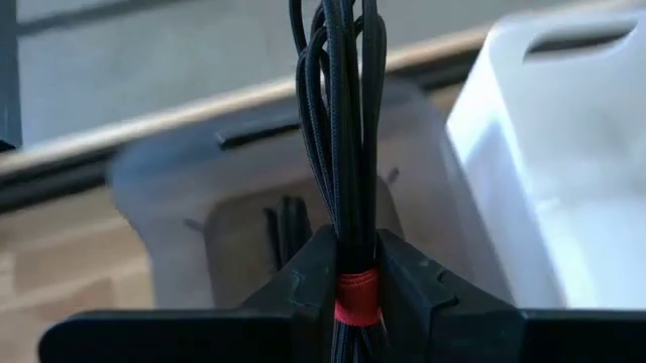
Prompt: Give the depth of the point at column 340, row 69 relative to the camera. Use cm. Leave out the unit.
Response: 9.1

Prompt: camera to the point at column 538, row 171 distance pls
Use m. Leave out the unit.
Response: 0.220

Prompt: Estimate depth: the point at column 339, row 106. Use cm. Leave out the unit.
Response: 9.2

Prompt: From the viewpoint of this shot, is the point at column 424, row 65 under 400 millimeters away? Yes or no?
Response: yes

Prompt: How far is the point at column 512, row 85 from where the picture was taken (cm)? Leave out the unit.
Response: 18.0

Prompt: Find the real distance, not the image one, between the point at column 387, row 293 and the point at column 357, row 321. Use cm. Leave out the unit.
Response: 1.4

